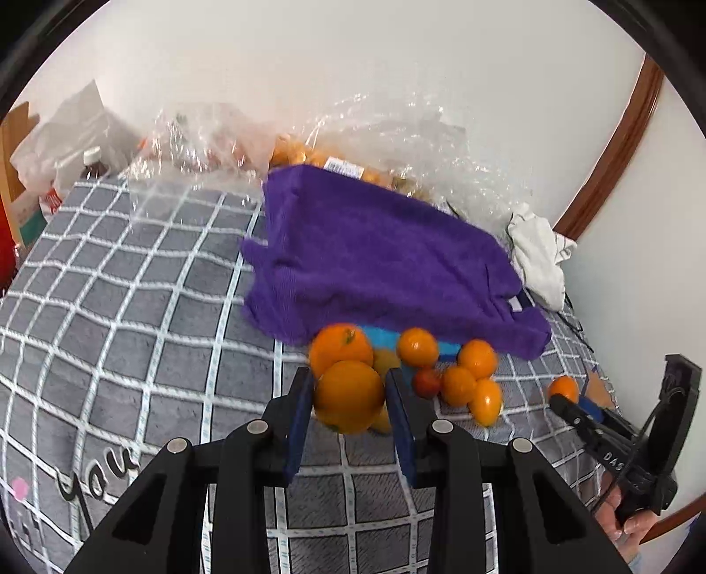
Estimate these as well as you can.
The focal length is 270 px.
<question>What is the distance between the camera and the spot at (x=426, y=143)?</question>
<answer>Close to 40.5 centimeters.</answer>
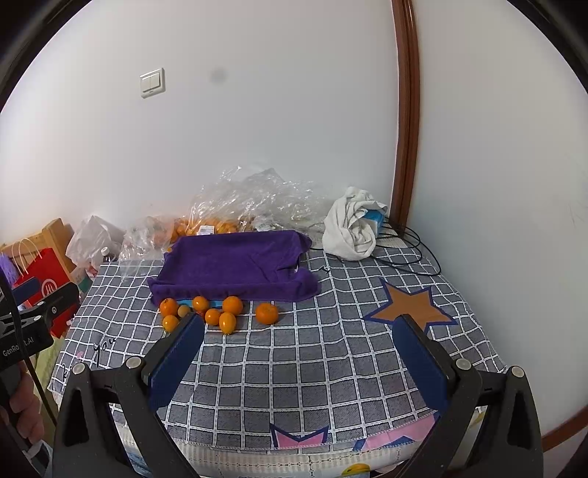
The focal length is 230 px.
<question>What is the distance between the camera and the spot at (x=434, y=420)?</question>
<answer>Close to 21.6 centimeters.</answer>
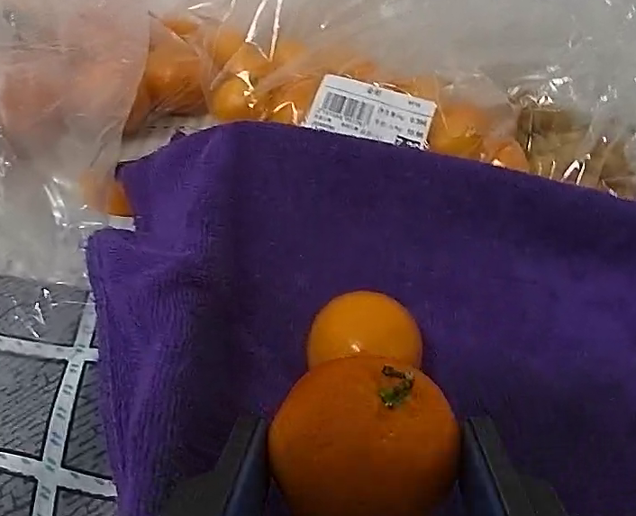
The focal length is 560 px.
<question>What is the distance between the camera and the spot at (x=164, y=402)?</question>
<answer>Close to 11.6 centimeters.</answer>
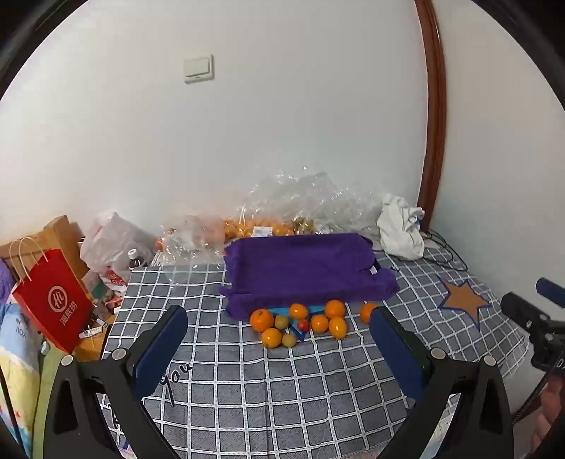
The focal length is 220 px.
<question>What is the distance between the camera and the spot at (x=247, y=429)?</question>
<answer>Close to 21.7 centimeters.</answer>
